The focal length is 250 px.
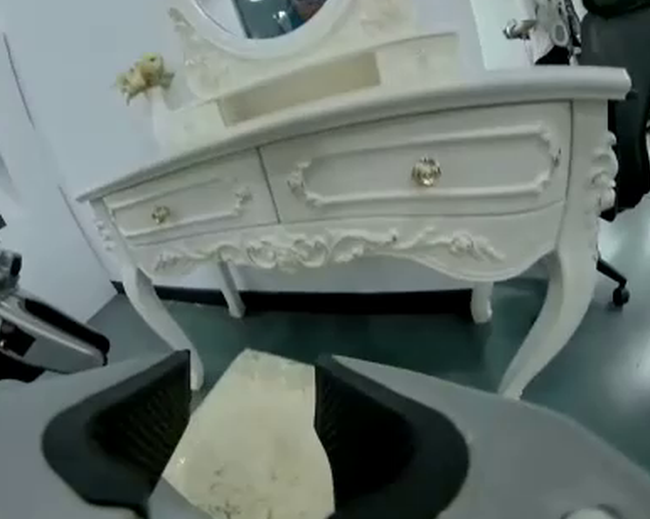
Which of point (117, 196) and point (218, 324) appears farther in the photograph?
point (218, 324)

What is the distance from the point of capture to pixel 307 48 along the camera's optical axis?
0.510 metres

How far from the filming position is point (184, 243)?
411 mm

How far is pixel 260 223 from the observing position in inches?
14.96

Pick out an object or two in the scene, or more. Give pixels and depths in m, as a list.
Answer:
- stool [246, 459]: 0.278 m

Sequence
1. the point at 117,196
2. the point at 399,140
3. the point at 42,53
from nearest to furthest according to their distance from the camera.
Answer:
the point at 399,140, the point at 117,196, the point at 42,53

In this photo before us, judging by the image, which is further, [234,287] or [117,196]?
[234,287]

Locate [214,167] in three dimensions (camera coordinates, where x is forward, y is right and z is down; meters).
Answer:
(0.329, -0.155, -0.134)

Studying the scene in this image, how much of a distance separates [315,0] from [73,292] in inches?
72.85

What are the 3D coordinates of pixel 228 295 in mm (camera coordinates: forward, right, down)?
(1014, -398, 159)

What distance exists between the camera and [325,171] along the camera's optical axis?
12.42 inches

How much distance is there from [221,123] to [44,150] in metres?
1.319

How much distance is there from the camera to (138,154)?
2.414ft

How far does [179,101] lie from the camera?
0.611 metres

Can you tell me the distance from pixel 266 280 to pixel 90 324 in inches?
48.21

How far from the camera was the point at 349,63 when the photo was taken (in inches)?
18.38

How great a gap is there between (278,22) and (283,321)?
1.021 metres

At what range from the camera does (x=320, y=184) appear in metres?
0.328
